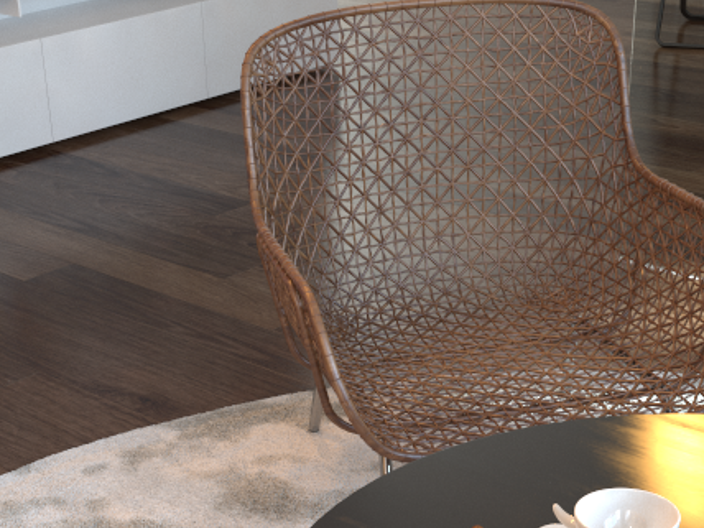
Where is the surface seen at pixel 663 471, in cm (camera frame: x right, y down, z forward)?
(32, 21, 149)

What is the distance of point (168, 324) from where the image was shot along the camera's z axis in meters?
3.15

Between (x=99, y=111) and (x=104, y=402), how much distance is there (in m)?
1.97

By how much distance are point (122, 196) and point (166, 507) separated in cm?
178

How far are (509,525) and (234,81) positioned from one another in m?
3.75

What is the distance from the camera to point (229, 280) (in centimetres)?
340

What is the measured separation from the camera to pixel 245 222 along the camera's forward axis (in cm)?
378

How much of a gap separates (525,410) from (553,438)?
2.29 feet

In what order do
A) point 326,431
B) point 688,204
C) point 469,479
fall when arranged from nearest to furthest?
point 469,479, point 688,204, point 326,431

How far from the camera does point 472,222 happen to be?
12.2 ft

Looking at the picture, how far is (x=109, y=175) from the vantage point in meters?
4.22

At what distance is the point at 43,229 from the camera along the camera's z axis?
3783 mm

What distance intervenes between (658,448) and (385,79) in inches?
147

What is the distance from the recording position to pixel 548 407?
227 cm

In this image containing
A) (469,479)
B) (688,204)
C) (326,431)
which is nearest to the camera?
(469,479)

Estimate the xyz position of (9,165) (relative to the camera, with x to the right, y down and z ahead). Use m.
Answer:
(-1.01, -0.29, 4.35)

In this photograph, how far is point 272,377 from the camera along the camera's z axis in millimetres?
2878

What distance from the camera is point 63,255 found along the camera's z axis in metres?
3.59

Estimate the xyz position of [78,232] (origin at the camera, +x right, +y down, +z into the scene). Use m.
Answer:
(-0.70, -0.08, 3.75)

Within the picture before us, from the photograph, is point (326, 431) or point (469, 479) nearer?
point (469, 479)

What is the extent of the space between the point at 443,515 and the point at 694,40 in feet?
6.57
